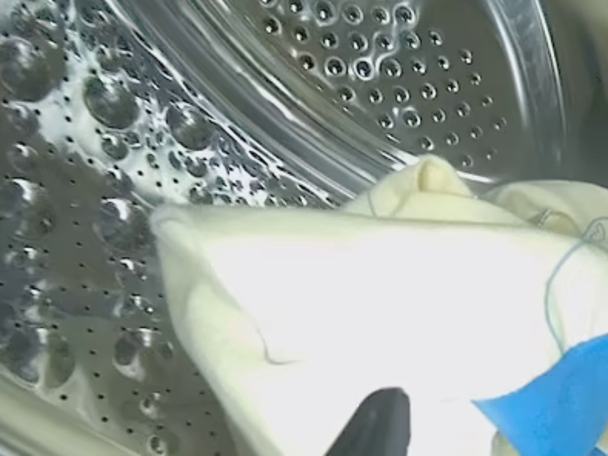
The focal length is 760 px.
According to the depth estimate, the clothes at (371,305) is 19.4 cm from the camera.
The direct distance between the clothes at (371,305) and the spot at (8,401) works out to 10.8 cm.
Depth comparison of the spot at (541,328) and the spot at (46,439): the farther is the spot at (46,439).
